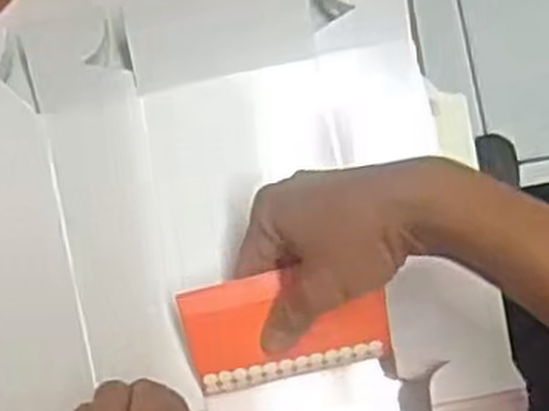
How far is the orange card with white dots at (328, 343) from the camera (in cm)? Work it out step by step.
Opposite edges: (184, 346), (386, 299)
Physical span ≈ 11.4 cm
Apparent span = sqrt((386 - 184)^2 + (346 - 299)^2) = 207 px
Focal length ≈ 920 px
Distance from the camera = focal length * physical span / apparent span = 920 * 11.4 / 207 = 50.7 cm
